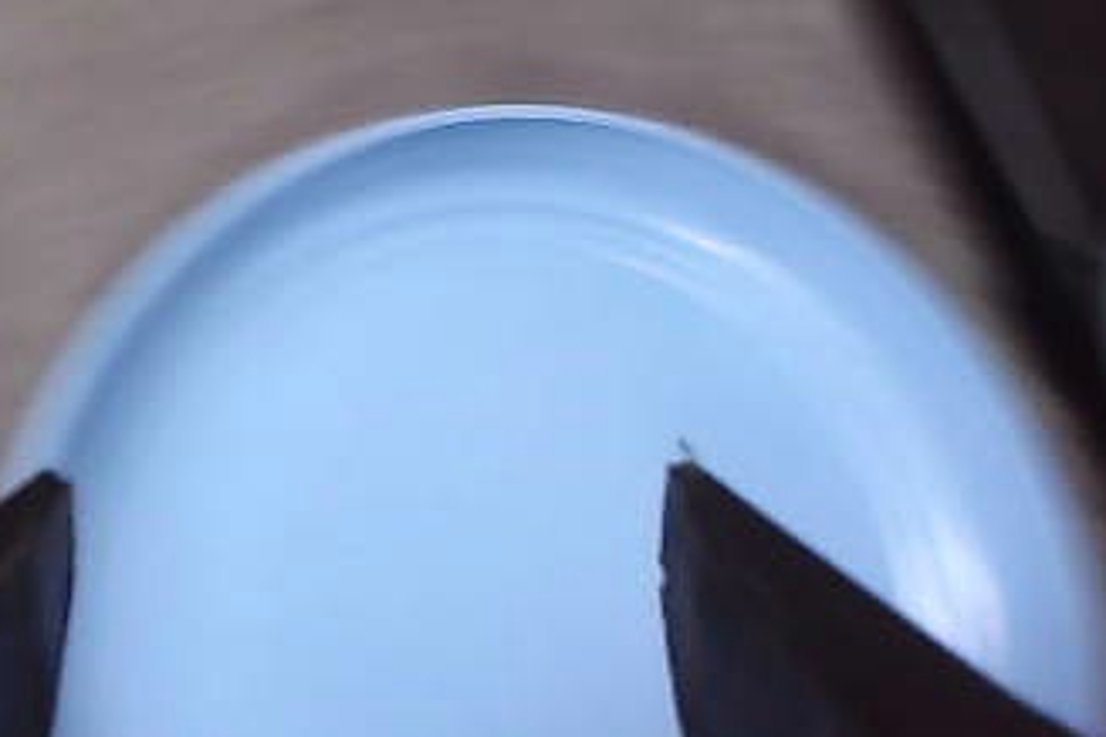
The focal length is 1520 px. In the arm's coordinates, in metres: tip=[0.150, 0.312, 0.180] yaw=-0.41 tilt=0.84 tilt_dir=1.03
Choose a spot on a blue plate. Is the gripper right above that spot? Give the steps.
Blue plate: at (363, 427)
Spot straight below the gripper: (223, 723)
Offset right in the picture ≈ 0.022 m
Offset up in the picture ≈ 0.051 m
Picture right, in the arm's axes = (cos(yaw), sin(yaw)) = (cos(-0.41), sin(-0.41)) = (0.917, -0.399)
Picture up, in the arm's axes = (-sin(yaw), cos(yaw)) = (0.399, 0.917)
Move = offset right × picture right + offset up × picture up = 0.022 × (0.917, -0.399) + 0.051 × (0.399, 0.917) = (0.041, 0.038) m
Goal = tip + move = (0.150, 0.312) + (0.041, 0.038) = (0.191, 0.350) m
Length of the move = √(0.041² + 0.038²) = 0.056 m
Lined up (within 0.02 m)? 0.056 ≥ 0.02, so no
